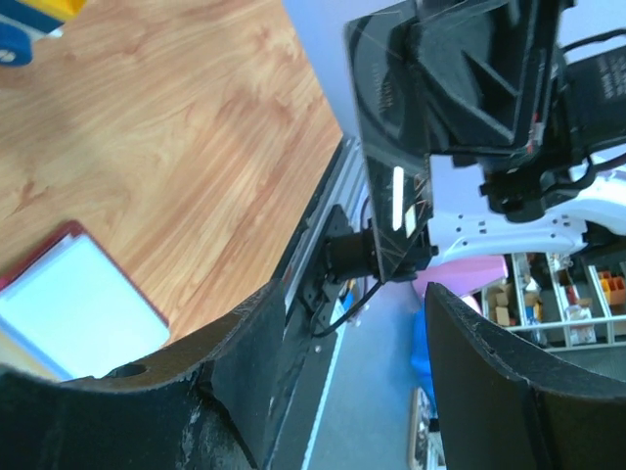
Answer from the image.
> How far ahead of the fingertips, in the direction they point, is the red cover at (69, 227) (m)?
0.093 meters
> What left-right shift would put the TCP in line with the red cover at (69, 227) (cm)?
Left by 18.4 centimeters
